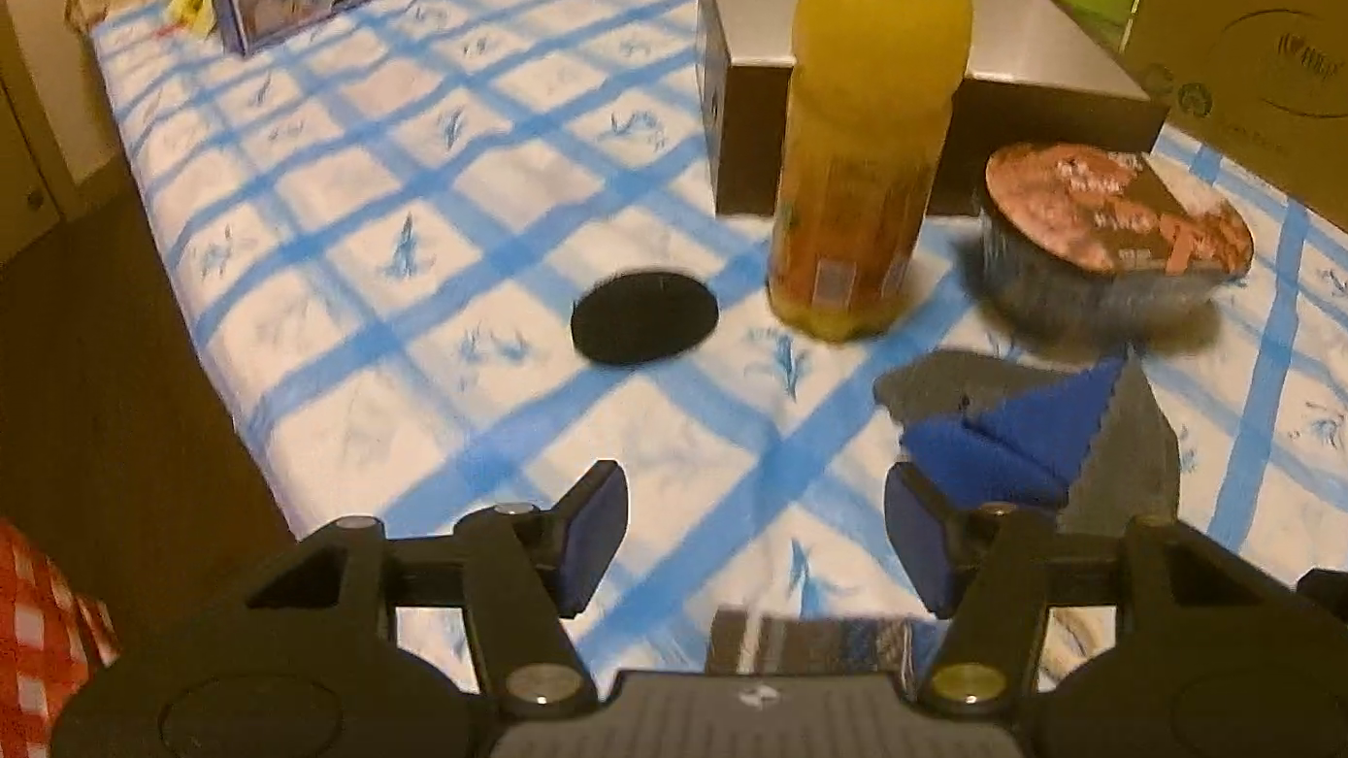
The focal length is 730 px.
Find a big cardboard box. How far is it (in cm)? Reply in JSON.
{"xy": [1331, 7], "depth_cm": 49.7}
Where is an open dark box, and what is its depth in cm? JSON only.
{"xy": [1035, 110], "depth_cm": 46.6}
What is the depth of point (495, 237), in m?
0.467
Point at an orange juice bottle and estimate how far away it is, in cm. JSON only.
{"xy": [870, 94], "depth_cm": 32.4}
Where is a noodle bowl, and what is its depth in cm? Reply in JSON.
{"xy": [1117, 240], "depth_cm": 39.2}
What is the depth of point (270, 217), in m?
0.460
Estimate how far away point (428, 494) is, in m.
0.328
